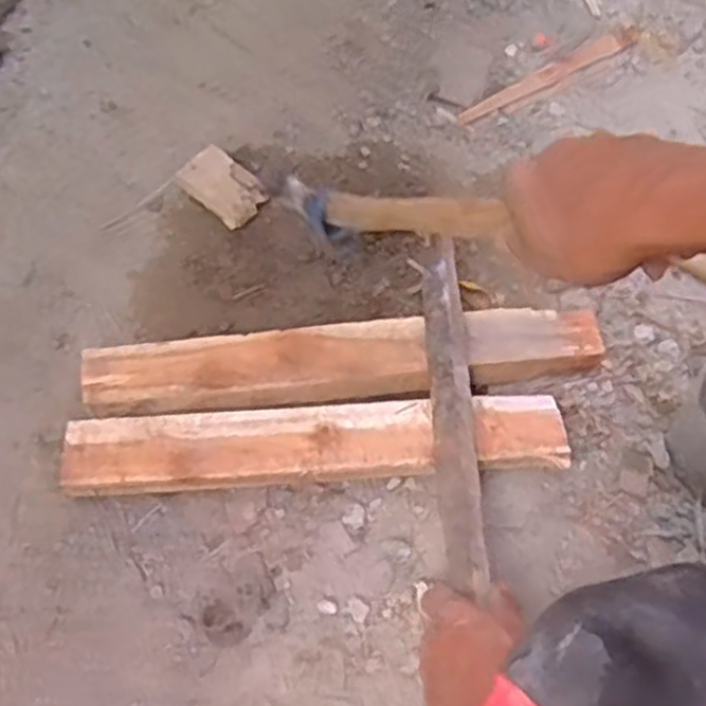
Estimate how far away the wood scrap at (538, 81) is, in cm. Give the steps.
Opposite edges: (459, 122), (639, 29)
Physical size ≈ 23.8 cm
Apparent size = √((639 − 459)² + (122 − 29)²) = 203 px
Focal length ≈ 840 px
Depth = focal length × physical size / apparent size = 840 × 23.8 / 203 = 98.5 cm
